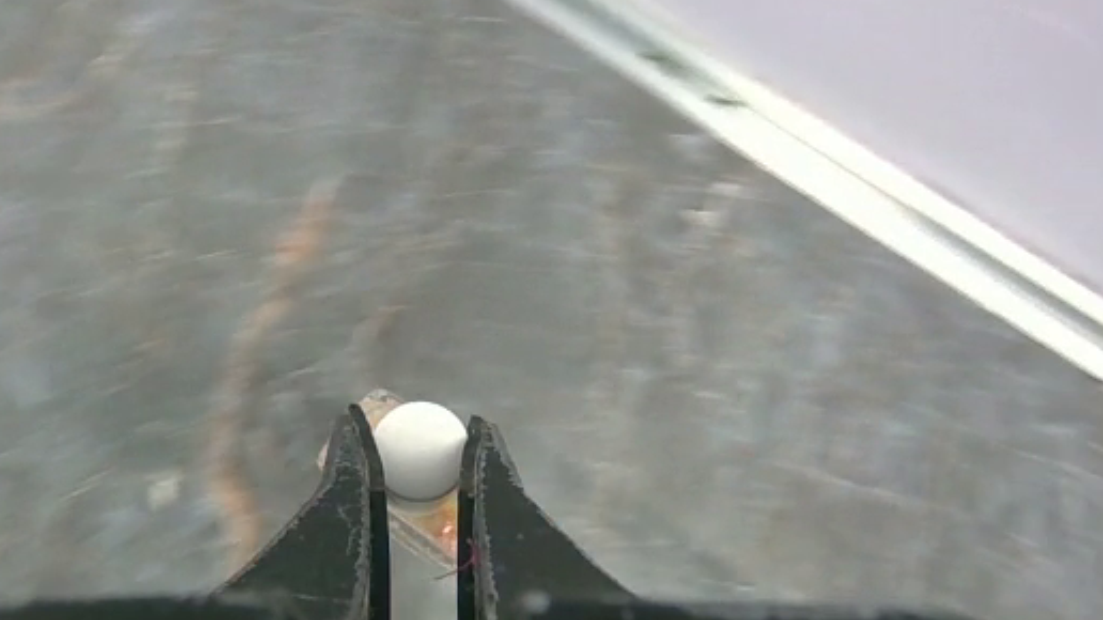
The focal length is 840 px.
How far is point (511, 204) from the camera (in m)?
0.255
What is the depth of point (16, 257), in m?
0.241
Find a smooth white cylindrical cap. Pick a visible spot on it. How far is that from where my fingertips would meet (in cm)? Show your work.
Where the fingertips would meet: pixel (431, 443), depth ≈ 14.9 cm
Smooth white cylindrical cap: pixel (420, 437), depth ≈ 12.8 cm
Ahead = object depth - fingertip depth = 12.8 - 14.9 = -2.1 cm
Right of the fingertips ≈ -0.2 cm
Down from the fingertips ≈ -0.4 cm
Distance = √(ahead² + right² + down²) = √((-2.1)² + (-0.2)² + (-0.4)²) = 2.1 cm
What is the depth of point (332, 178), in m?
0.253
